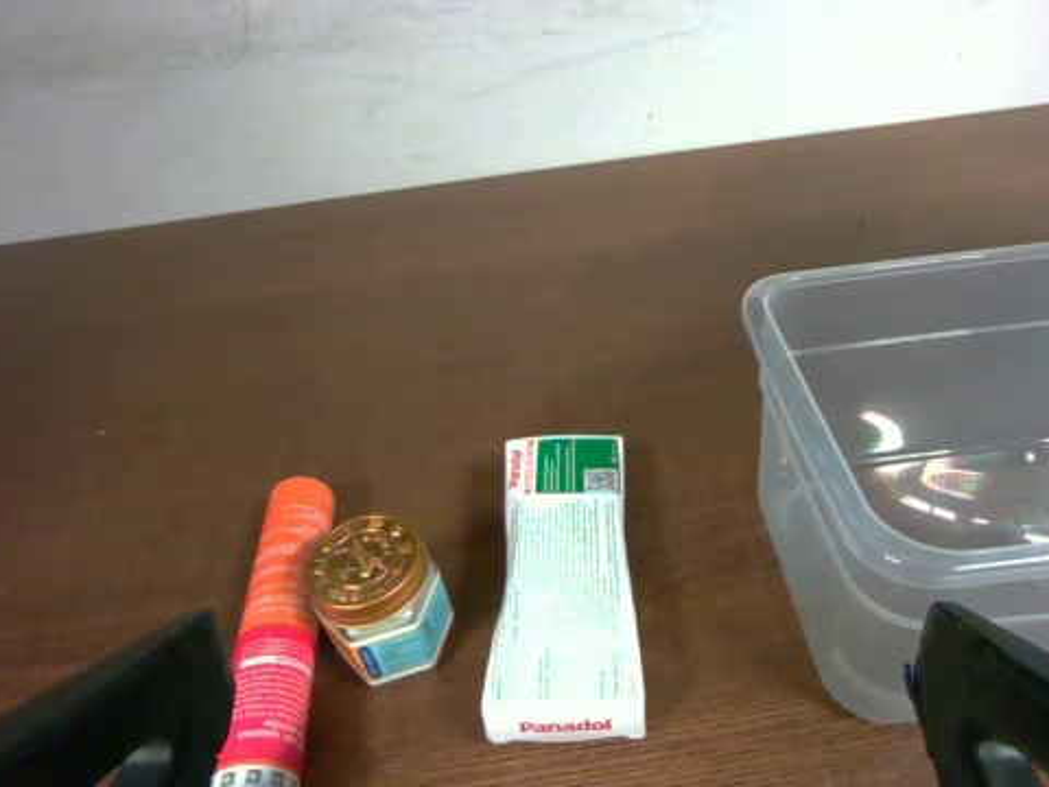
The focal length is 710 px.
How long would the container at (381, 600) be if I held it up to a ruler?
(a) 18 centimeters (b) 6 centimeters (c) 10 centimeters

b

narrower than 1.6 centimeters, the container at (381, 600)?
(a) No (b) Yes

a

depth of the container at (381, 600)
(a) 23 centimeters (b) 12 centimeters

a

